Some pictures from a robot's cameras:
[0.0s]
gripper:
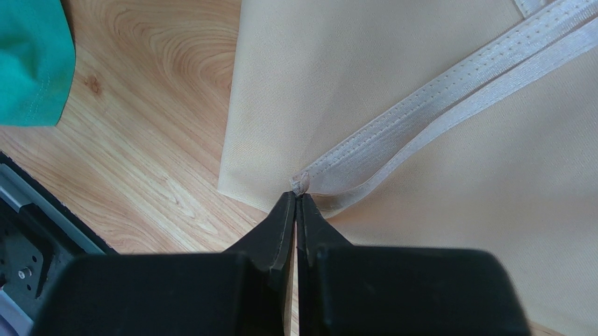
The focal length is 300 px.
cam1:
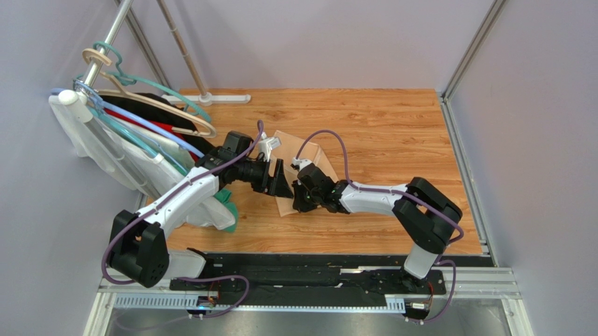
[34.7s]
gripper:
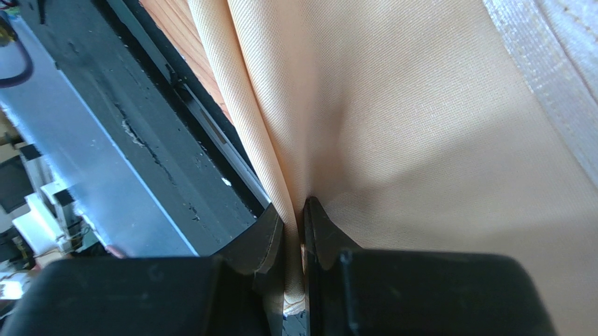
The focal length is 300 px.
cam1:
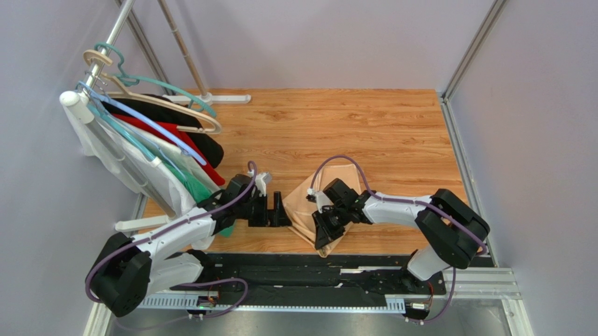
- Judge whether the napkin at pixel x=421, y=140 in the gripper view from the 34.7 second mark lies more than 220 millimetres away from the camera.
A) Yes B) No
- B
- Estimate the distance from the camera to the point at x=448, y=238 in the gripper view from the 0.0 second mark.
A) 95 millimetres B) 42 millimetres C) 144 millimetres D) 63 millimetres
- C
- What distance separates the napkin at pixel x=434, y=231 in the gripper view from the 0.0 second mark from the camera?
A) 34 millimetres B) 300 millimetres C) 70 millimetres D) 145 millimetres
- D
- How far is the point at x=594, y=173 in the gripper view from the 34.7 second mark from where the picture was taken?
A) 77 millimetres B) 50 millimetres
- A
